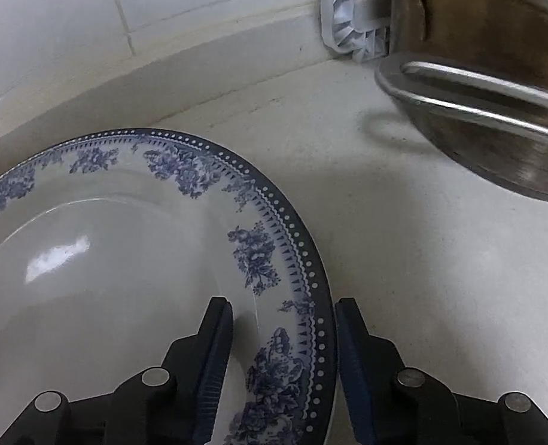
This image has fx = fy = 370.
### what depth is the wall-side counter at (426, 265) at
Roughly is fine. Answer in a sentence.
The camera is 15 cm from the wall-side counter at (426, 265).

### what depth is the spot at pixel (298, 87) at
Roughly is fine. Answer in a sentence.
The camera is 24 cm from the spot at pixel (298, 87).

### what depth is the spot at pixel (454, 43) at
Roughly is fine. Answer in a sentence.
The camera is 13 cm from the spot at pixel (454, 43).

